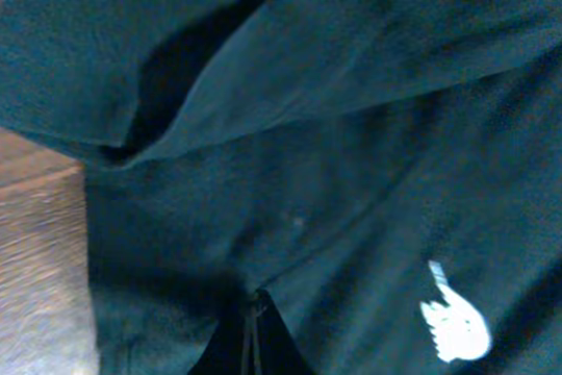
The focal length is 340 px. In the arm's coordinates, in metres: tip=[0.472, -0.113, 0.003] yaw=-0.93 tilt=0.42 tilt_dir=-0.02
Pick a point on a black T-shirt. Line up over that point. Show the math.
Black T-shirt: at (329, 146)
Spot straight below the gripper: (242, 290)
Error right in the picture: about 0.030 m
Error up in the picture: about 0.045 m
Picture right, in the arm's axes = (cos(yaw), sin(yaw)) = (cos(-0.93), sin(-0.93)) = (0.598, -0.802)
Picture up, in the arm's axes = (-sin(yaw), cos(yaw)) = (0.802, 0.598)
Move = error right * picture right + error up * picture up = 0.030 * (0.598, -0.802) + 0.045 * (0.802, 0.598) = (0.054, 0.003) m
Target = tip + move = (0.472, -0.113) + (0.054, 0.003) = (0.526, -0.110) m
Distance to move = sqrt(0.054^2 + 0.003^2) = 0.054 m
Lined up to begin with (within 0.02 m)? 0.054 >= 0.02, so no
